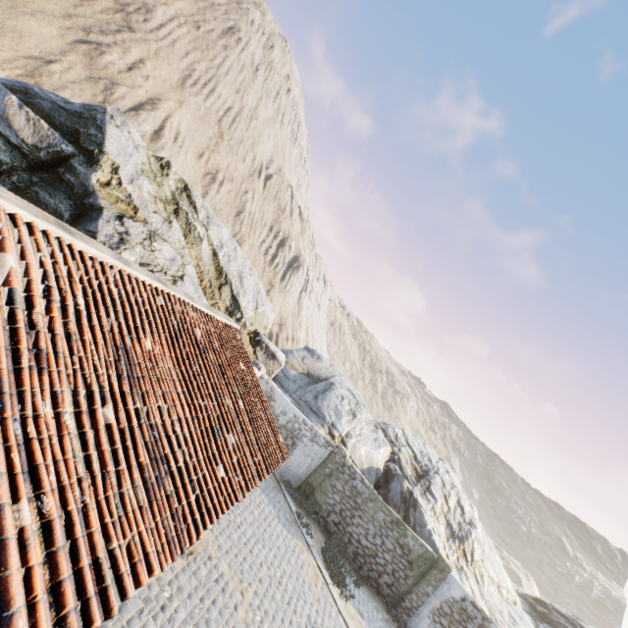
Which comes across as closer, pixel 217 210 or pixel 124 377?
pixel 124 377

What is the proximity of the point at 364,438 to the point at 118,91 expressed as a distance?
34888 millimetres

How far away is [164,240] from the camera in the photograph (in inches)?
520

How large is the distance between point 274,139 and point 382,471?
56973 mm

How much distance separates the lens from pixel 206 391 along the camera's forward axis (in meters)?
6.05

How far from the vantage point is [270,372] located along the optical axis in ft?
57.6

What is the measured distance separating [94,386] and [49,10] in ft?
129

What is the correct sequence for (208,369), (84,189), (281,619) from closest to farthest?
(208,369)
(281,619)
(84,189)

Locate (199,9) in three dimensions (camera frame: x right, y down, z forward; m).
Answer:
(-15.90, -42.39, 43.69)

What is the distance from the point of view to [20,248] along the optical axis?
3475 mm

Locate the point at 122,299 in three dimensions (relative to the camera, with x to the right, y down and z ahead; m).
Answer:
(-2.96, -0.22, 4.84)

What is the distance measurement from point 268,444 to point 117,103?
33368 mm

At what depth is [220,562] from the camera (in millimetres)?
8375

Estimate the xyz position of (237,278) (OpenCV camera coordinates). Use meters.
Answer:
(-4.16, -1.96, 17.19)

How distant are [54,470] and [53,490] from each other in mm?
167

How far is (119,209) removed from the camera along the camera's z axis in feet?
39.5

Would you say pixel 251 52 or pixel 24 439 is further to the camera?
pixel 251 52

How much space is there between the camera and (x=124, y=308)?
4.79m

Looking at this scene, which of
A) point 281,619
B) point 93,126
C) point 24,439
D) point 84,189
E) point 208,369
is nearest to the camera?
point 24,439

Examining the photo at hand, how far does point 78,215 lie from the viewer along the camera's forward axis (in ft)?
37.2

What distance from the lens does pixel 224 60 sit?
1757 inches

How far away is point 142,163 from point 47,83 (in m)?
18.3
